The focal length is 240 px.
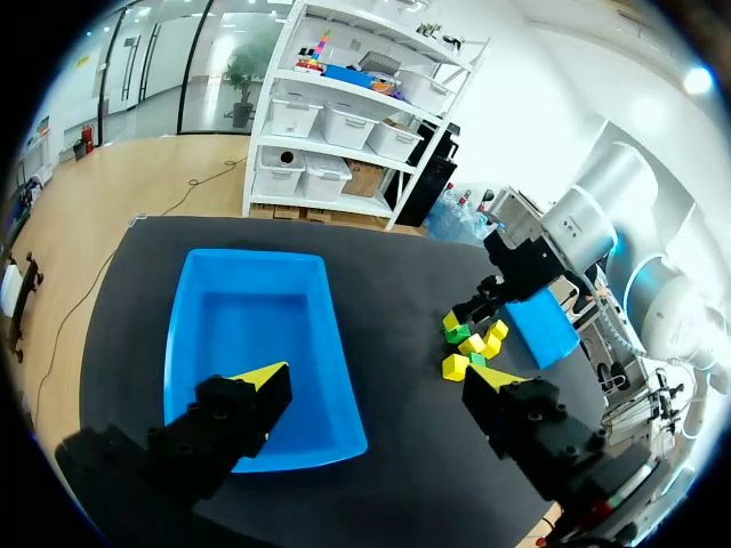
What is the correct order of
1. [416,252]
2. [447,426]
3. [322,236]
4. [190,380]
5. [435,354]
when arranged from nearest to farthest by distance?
[190,380] → [447,426] → [435,354] → [322,236] → [416,252]

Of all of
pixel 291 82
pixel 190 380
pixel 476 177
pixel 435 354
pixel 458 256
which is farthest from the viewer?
pixel 476 177

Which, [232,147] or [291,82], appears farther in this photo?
[232,147]

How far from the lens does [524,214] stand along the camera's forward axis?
265.4 cm

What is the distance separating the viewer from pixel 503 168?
234.6 cm

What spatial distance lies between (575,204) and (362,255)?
355mm

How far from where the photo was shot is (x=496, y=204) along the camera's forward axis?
9.077 ft

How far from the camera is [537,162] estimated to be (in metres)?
2.345

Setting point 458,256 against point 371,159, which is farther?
point 371,159

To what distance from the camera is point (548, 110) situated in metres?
1.741

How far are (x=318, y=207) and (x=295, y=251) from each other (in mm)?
1263

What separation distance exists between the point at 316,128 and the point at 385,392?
159.7 cm

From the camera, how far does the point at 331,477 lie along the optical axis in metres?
0.185

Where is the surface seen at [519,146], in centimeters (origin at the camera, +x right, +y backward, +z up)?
(166.5, -213.3, 154.9)

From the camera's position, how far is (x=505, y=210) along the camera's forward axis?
288.3cm

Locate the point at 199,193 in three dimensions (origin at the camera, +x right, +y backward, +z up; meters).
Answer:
(-1.274, -1.304, 0.617)

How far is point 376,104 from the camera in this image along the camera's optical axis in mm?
1468

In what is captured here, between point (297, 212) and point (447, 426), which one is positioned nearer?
point (447, 426)

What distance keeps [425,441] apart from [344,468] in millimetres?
111

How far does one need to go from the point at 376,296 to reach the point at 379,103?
173.3 cm

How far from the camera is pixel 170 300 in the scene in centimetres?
23.1

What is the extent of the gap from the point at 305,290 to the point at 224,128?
9.608 ft

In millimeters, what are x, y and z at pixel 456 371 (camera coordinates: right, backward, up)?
(115, -315, -133)
